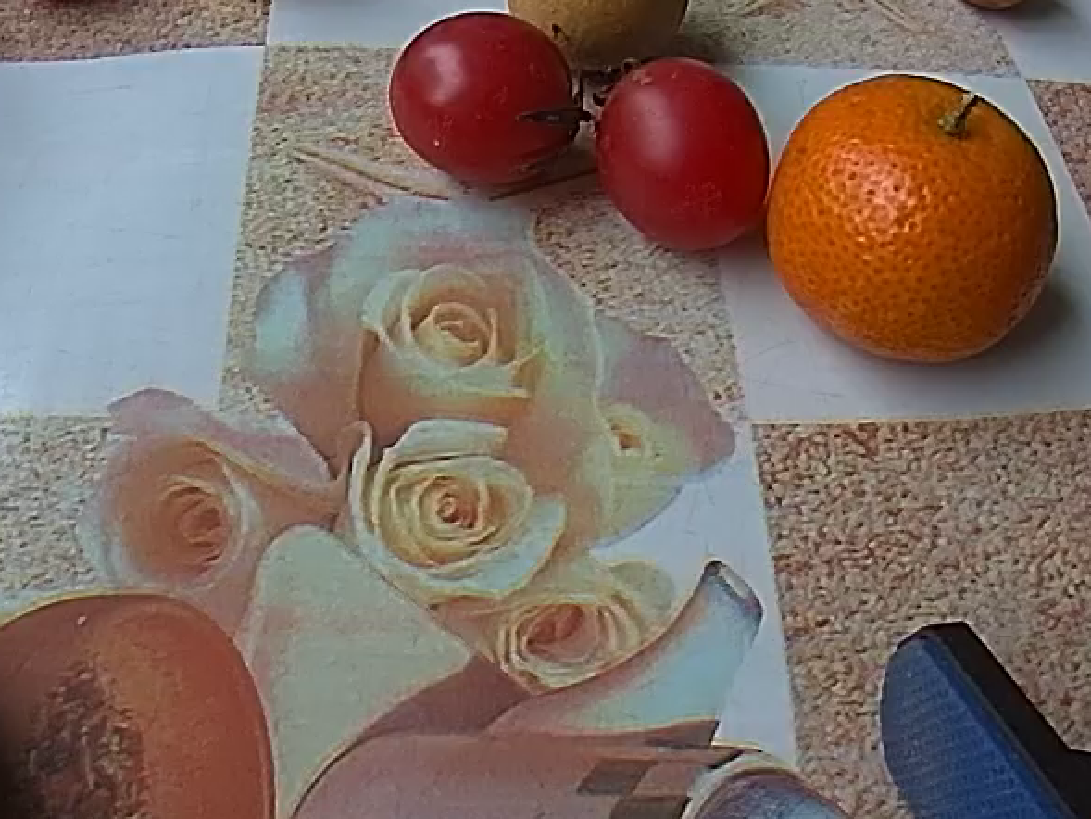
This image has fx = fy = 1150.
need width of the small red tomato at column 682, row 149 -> 22mm.
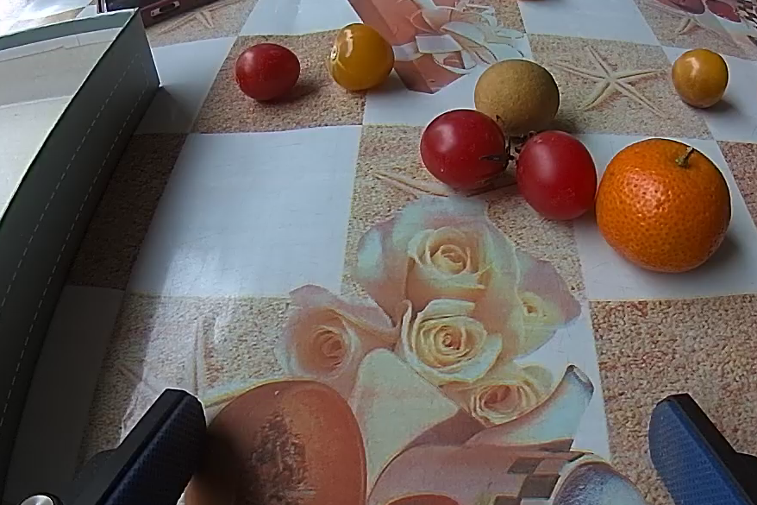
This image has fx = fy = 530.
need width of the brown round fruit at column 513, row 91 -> 27mm.
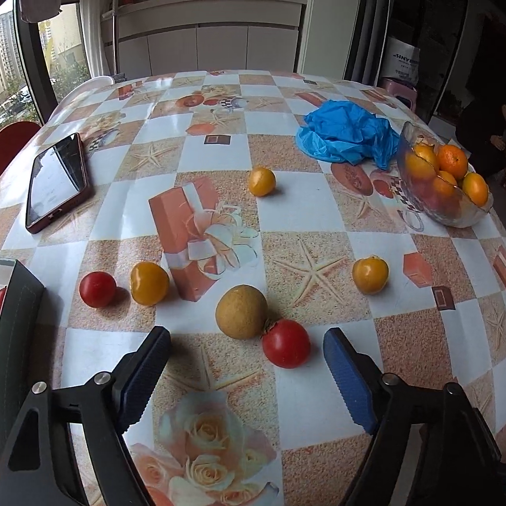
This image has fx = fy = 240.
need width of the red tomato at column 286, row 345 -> 22mm.
